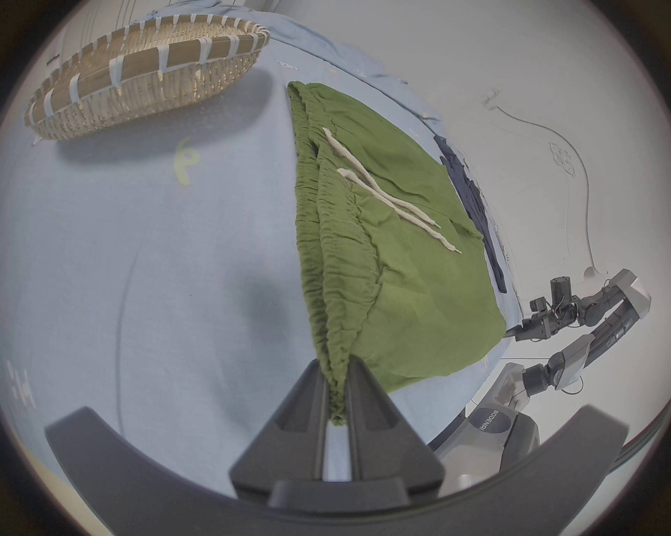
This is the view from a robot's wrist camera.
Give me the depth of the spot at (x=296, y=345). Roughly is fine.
The estimated depth of the spot at (x=296, y=345) from the camera is 0.11 m.
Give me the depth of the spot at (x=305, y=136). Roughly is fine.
The estimated depth of the spot at (x=305, y=136) from the camera is 0.15 m.
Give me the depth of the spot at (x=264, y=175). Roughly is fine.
The estimated depth of the spot at (x=264, y=175) from the camera is 0.13 m.
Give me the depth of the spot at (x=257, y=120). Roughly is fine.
The estimated depth of the spot at (x=257, y=120) from the camera is 0.15 m.
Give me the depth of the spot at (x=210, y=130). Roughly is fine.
The estimated depth of the spot at (x=210, y=130) from the camera is 0.12 m.
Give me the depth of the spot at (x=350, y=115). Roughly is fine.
The estimated depth of the spot at (x=350, y=115) from the camera is 0.19 m.
